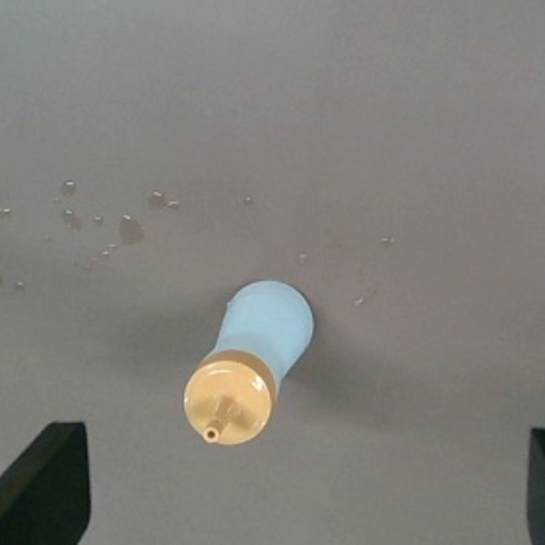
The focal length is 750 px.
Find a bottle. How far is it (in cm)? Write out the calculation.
Location: (266, 330)
Edges: (216, 348), (282, 381)
Size in pixels = √((282 - 216)² + (381 - 348)²) = 74 px
Physical size ≈ 4.6 cm
Depth = focal length · physical size / size in pixels = 750 · 4.6 / 74 = 46.6 cm
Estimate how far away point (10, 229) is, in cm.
60.9
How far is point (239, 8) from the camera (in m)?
0.582
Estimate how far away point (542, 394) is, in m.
0.602
